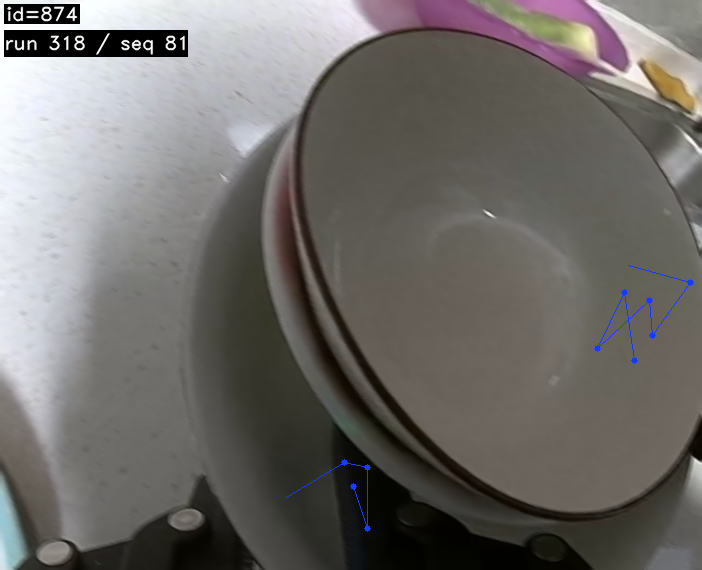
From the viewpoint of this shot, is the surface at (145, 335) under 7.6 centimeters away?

no

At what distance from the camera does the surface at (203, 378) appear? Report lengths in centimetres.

about 8.5 centimeters

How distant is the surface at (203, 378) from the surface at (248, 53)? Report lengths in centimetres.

about 24.2 centimeters

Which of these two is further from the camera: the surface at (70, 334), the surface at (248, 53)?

the surface at (248, 53)

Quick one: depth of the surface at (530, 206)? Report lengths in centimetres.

about 12.9 centimeters

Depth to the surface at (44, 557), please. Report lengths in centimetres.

about 5.3 centimeters

